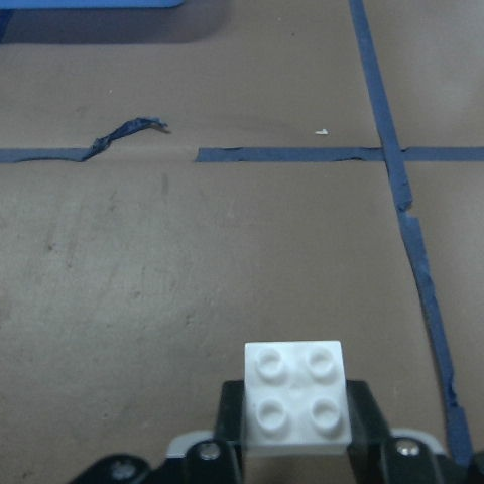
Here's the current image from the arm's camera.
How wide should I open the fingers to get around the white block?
3.1 centimetres
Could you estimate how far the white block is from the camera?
14.3 centimetres
